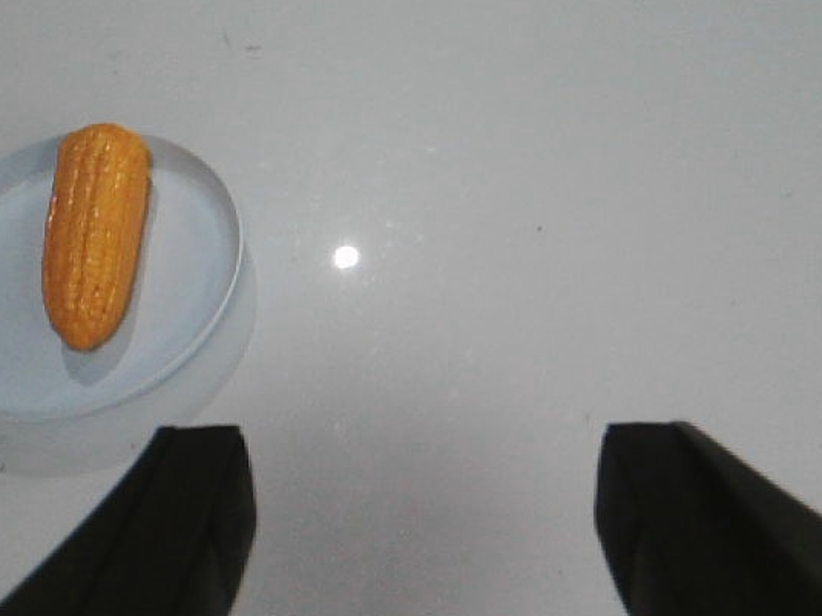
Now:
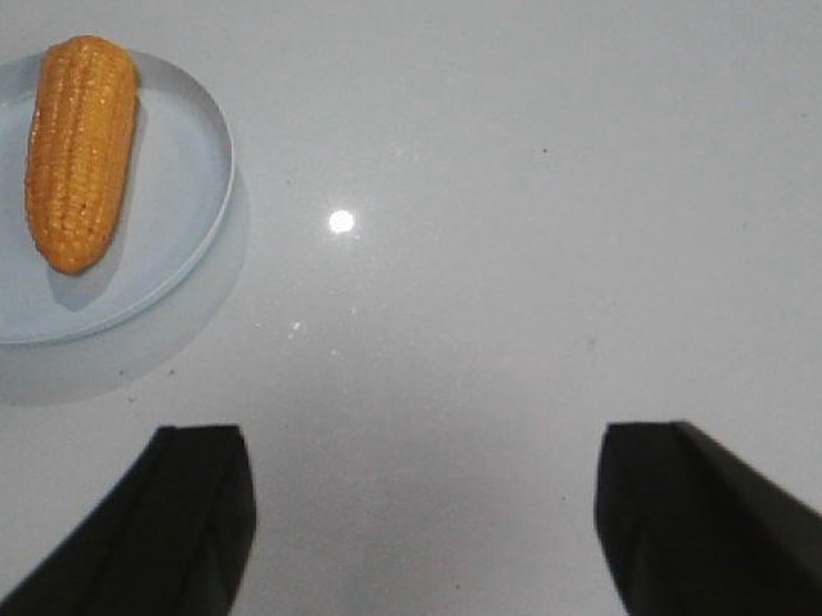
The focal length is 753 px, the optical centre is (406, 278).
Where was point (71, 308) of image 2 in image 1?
[84, 384]
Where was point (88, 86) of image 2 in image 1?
[102, 172]
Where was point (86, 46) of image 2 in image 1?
[101, 134]
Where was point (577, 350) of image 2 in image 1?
[573, 416]
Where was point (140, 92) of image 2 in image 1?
[152, 176]
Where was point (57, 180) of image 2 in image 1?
[73, 263]
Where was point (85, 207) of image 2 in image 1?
[98, 288]
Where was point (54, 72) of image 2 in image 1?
[70, 160]
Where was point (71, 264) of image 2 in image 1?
[85, 342]
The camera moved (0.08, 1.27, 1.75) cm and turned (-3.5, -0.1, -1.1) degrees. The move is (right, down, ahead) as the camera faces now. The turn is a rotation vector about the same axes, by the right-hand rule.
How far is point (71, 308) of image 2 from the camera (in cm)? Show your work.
Same point in image 1: (84, 384)
Lens distortion: small
Corrected for the turn = (84, 384) rotated by (3.5, 0.1, 1.1) degrees = (86, 331)
Disparity in y = 331 - 308 = 23 px
Pixels from centre = 331 - 278 = 53 px
Depth = (focal length * move down - pixels from centre * move ahead) / disparity = (753 * 1.27 - 53 * 1.75) / 23 = (956.31 - 92.75) / 23 = 863.56 / 23 = 37.5 cm
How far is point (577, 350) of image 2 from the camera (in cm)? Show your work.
Same point in image 1: (573, 416)
Lens distortion: small
Corrected for the turn = (573, 416) rotated by (3.5, 0.1, 1.1) degrees = (571, 372)
Disparity in y = 372 - 350 = 22 px
Pixels from centre = 372 - 278 = 94 px
Depth = (focal length * move down - pixels from centre * move ahead) / disparity = (753 * 1.27 - 94 * 1.75) / 22 = (956.31 - 164.5) / 22 = 791.81 / 22 = 36.0 cm
